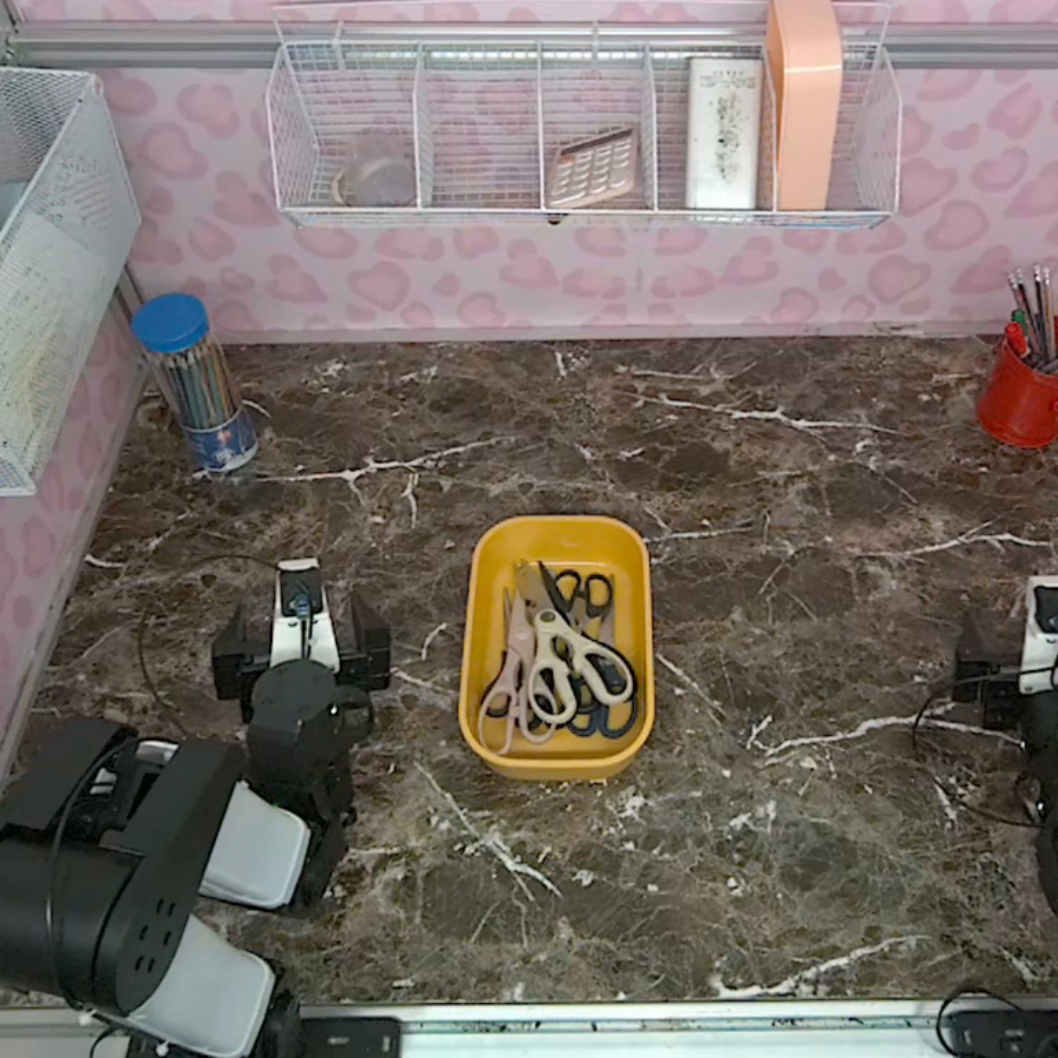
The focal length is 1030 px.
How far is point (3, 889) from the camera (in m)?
0.454
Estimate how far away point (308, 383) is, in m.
1.194
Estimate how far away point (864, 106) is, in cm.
99.9
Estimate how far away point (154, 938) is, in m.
0.466
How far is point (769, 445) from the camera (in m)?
1.124
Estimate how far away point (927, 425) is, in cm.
114.6
